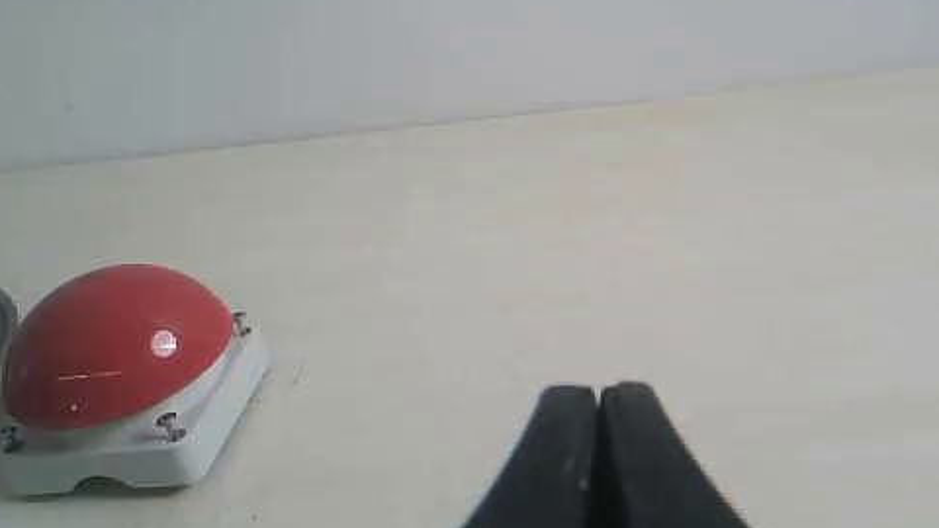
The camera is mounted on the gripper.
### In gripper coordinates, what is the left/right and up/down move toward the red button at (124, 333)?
left by 184 millimetres, then down by 116 millimetres

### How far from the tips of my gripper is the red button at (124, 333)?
328 millimetres

